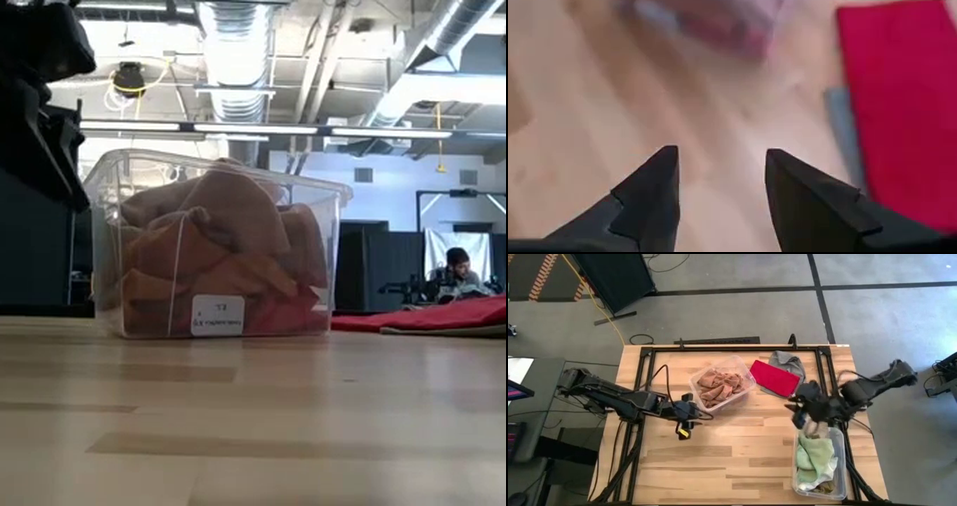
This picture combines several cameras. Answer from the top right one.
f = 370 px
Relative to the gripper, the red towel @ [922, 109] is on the right.
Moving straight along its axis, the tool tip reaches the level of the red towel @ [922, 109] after 8.4 inches.
